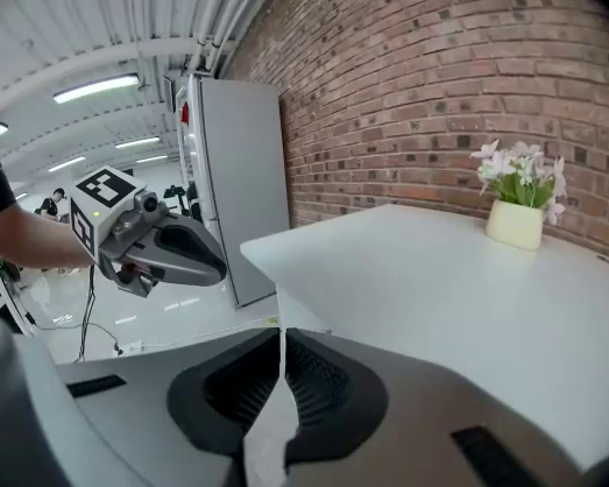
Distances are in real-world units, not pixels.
Between the point at (234, 176) and the point at (153, 260), the distance is 964 millimeters.
In the real scene, the point at (337, 311) and the point at (122, 234) are separated by 238 millimeters, point to point.
Depth-wise, the point at (307, 196) exceeds the point at (234, 176) by 188 millimeters.
From the point at (401, 127) to the point at (309, 309) it is 755 millimeters.
Relative to the camera, the point at (401, 127) sits at a depth of 577 millimeters.
The range from the camera to the point at (122, 234) is 130 millimeters.
The camera is separated from the point at (153, 260) by 140 millimeters.
